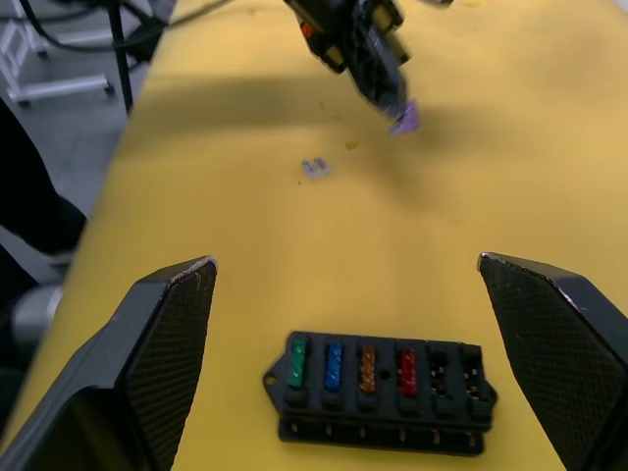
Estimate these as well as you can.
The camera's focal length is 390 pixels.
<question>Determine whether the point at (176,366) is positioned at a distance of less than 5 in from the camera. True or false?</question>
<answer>true</answer>
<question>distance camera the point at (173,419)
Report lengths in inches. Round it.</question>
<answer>I'd say 3 in.</answer>
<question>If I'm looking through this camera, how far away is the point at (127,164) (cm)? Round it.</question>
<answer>29 cm or so.</answer>
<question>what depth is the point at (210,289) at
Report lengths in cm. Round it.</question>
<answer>Maybe 10 cm.</answer>
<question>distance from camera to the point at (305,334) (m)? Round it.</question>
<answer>It's roughly 0.18 m from the lens.</answer>
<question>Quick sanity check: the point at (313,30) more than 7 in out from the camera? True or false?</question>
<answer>true</answer>
